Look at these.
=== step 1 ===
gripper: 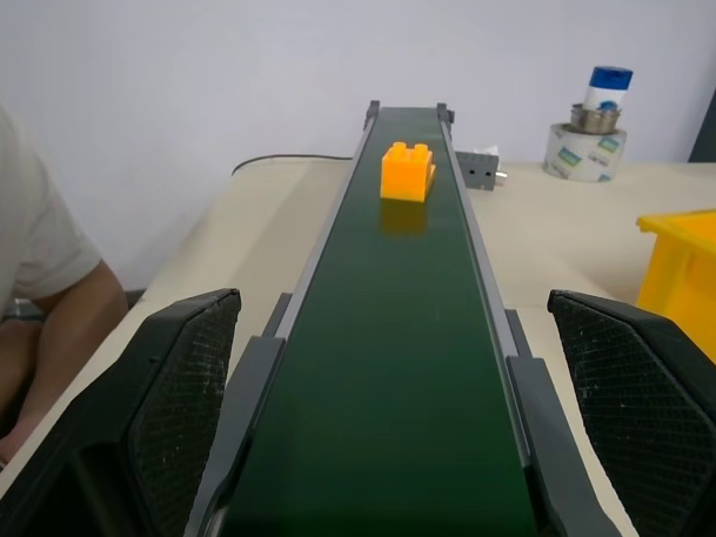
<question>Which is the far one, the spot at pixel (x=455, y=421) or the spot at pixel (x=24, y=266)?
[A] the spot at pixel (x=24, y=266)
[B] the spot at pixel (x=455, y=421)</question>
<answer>[A] the spot at pixel (x=24, y=266)</answer>
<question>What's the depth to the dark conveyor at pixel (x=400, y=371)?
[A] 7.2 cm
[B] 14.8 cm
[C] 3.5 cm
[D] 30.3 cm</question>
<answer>[B] 14.8 cm</answer>
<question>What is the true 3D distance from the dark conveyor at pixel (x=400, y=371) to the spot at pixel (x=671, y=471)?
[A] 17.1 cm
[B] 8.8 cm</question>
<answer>[B] 8.8 cm</answer>
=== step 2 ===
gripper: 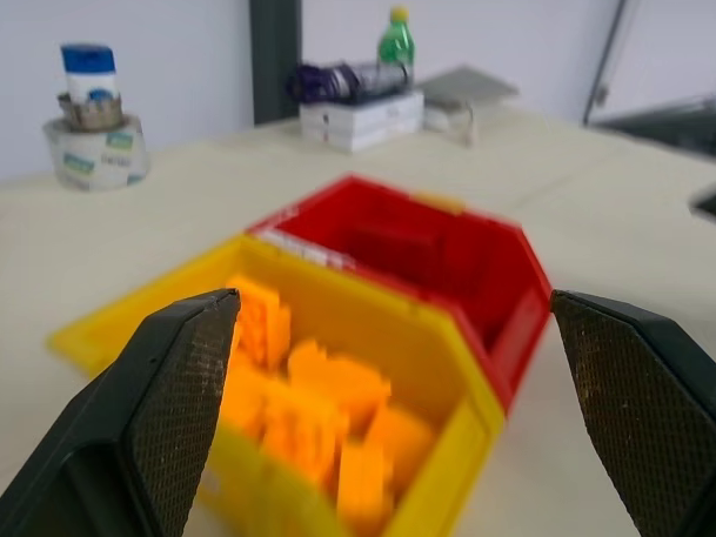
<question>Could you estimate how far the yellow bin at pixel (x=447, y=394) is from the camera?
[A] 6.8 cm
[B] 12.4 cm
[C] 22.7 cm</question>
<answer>[C] 22.7 cm</answer>
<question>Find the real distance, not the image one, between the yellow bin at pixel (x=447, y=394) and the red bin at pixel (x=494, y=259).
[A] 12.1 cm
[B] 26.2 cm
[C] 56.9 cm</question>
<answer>[A] 12.1 cm</answer>
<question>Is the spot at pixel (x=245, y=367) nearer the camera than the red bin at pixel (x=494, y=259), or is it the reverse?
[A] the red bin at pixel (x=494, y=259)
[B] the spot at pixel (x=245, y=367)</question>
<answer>[B] the spot at pixel (x=245, y=367)</answer>
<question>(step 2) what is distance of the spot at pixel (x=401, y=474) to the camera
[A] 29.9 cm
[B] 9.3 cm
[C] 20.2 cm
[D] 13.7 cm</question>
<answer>[C] 20.2 cm</answer>
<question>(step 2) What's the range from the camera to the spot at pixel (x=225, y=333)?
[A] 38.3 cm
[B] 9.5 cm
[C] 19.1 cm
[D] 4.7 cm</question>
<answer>[B] 9.5 cm</answer>
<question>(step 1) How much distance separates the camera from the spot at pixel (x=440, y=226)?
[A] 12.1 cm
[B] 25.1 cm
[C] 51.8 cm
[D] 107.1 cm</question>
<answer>[B] 25.1 cm</answer>
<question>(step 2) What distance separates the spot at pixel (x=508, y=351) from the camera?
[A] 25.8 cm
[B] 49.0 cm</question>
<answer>[A] 25.8 cm</answer>
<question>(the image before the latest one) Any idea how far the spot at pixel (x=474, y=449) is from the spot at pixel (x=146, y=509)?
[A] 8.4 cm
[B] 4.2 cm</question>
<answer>[A] 8.4 cm</answer>
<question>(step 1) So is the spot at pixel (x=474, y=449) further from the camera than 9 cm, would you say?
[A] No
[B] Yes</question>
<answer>[B] Yes</answer>
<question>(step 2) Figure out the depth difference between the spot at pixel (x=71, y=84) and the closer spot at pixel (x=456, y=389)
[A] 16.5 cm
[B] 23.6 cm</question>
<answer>[B] 23.6 cm</answer>
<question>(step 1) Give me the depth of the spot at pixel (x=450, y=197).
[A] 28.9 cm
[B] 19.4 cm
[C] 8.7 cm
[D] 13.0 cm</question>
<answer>[A] 28.9 cm</answer>
